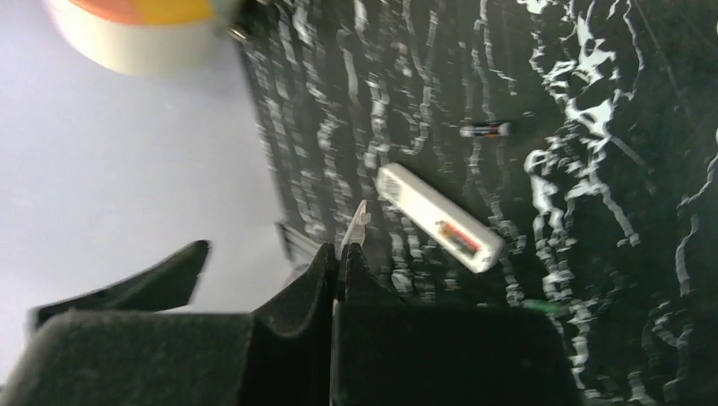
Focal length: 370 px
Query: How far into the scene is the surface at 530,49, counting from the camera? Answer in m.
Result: 0.249 m.
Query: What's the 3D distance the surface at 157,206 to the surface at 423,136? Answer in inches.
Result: 20.7 in.
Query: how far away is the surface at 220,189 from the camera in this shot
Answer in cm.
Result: 72.0 cm.
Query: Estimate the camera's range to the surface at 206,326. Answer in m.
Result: 0.033 m.
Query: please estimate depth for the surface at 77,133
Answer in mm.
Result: 567 mm.
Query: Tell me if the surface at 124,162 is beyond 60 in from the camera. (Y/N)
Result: N.
